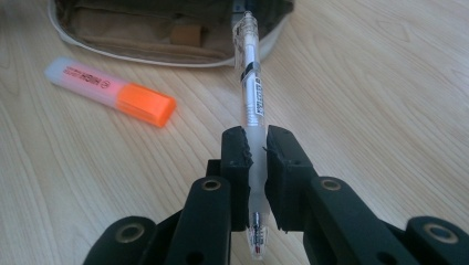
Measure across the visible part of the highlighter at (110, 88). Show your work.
Physical size ≈ 2.3 cm
Endpoints: (104, 103), (115, 77)
Apparent size = √((115 - 104)² + (103 - 77)²) = 28 px
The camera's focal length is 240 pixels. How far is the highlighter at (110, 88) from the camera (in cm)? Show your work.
Distance = focal length · physical size / apparent size = 240 · 2.3 / 28 = 19.7 cm
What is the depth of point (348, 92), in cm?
18.0
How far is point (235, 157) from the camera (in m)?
0.079
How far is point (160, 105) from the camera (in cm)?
17.5
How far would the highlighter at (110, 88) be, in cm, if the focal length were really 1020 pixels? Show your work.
Distance = focal length · physical size / apparent size = 1020 · 2.3 / 28 = 83.8 cm
